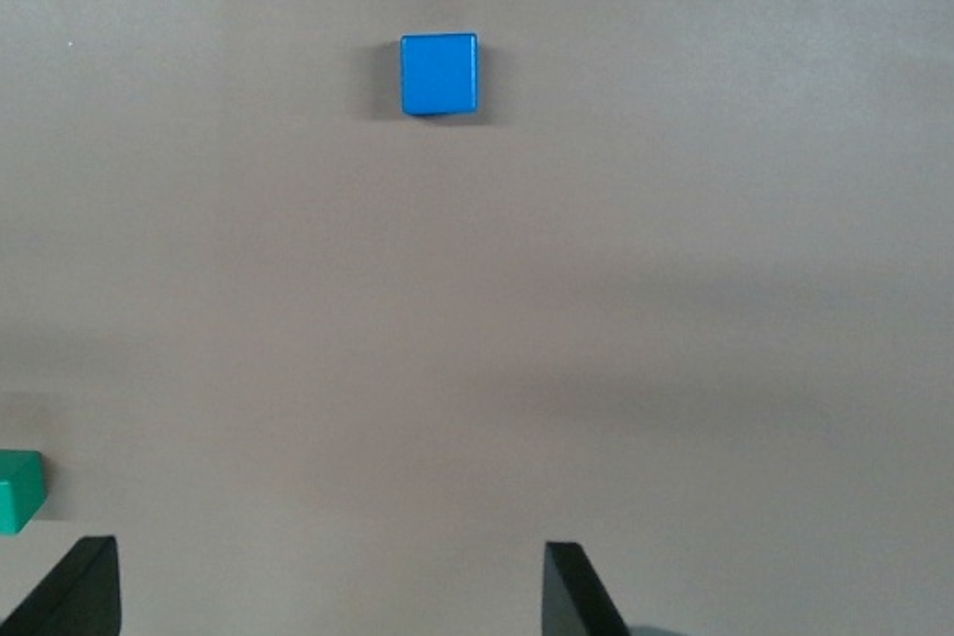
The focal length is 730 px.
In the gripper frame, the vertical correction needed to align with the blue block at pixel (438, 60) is 17.5 cm up.
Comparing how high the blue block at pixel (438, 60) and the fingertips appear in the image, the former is higher.
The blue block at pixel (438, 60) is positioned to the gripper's right.
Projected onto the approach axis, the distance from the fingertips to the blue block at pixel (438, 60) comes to 32.4 cm.
